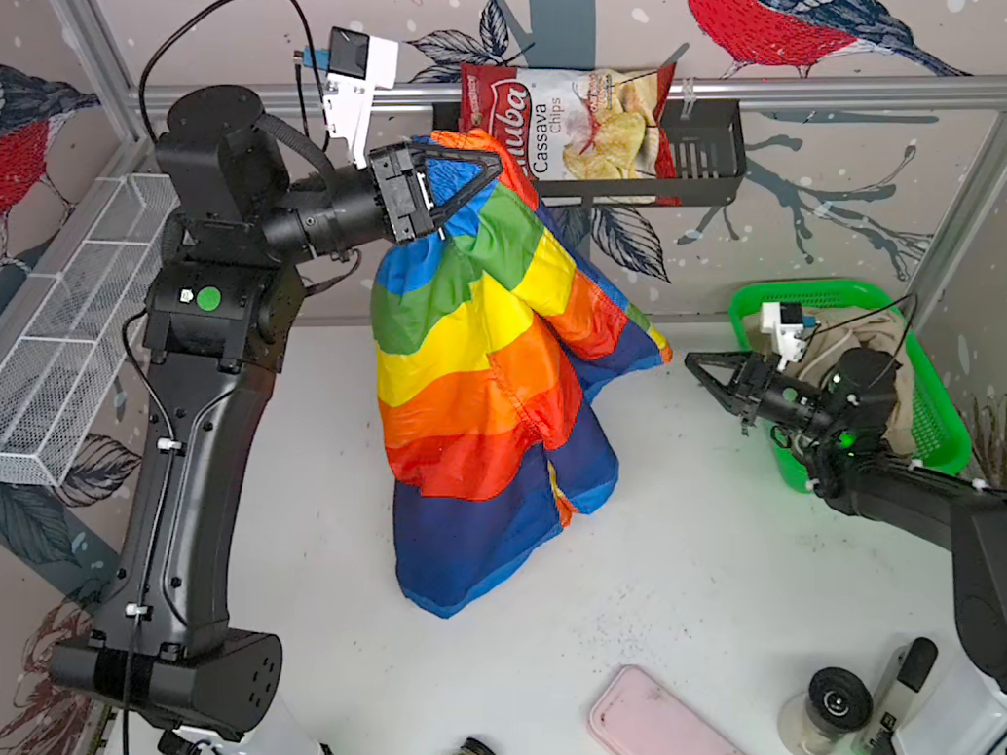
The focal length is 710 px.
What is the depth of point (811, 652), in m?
0.872
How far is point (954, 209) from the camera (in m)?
1.108
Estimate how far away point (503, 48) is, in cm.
95.5
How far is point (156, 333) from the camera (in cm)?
44.4
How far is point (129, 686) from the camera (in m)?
0.395
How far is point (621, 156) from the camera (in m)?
0.908
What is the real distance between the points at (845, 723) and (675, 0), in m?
0.866
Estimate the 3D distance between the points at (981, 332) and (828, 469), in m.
0.543
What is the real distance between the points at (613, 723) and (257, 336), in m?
0.594
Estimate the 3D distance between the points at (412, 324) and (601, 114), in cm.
41.9
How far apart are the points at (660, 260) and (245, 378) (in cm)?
90.4
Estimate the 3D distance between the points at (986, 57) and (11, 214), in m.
1.222
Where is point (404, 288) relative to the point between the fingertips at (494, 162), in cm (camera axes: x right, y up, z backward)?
-8.5, -8.9, -7.8
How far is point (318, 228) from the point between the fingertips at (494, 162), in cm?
14.7
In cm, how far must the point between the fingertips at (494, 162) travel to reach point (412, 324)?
17.7
